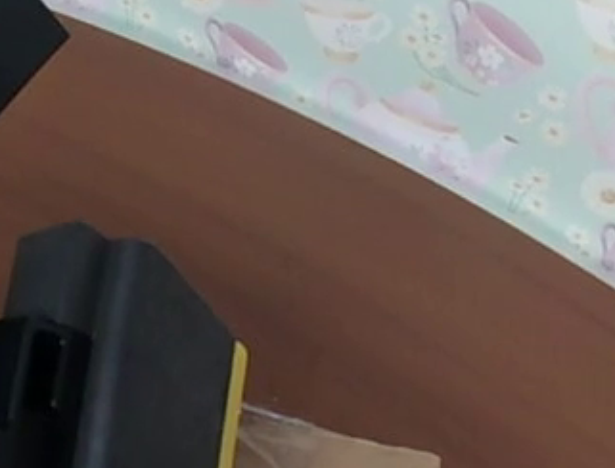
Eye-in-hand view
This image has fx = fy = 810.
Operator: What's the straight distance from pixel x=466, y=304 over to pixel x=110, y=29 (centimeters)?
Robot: 34.3 centimeters
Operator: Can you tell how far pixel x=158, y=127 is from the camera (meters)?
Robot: 0.515 meters
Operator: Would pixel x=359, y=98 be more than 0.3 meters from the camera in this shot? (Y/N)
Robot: Y
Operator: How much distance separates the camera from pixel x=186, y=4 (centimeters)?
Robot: 58.3 centimeters
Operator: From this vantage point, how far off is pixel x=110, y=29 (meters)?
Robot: 0.607 meters
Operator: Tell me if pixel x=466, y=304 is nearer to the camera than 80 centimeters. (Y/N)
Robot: Y
